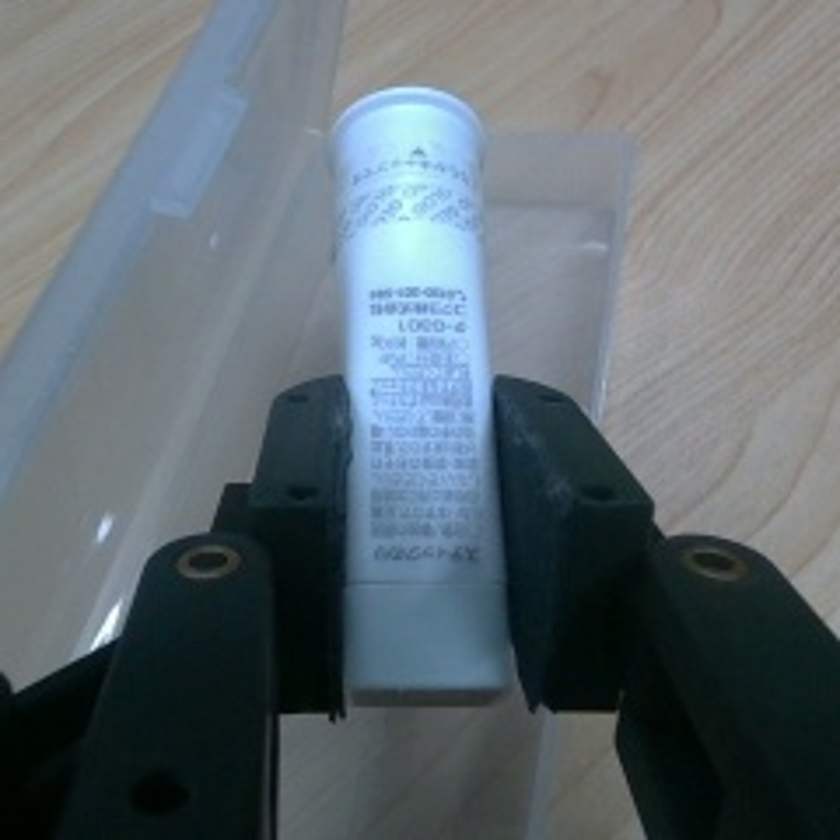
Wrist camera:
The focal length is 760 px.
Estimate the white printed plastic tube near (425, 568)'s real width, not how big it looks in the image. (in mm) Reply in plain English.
18 mm
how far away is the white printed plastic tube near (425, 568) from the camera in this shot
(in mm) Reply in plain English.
Roughly 90 mm.
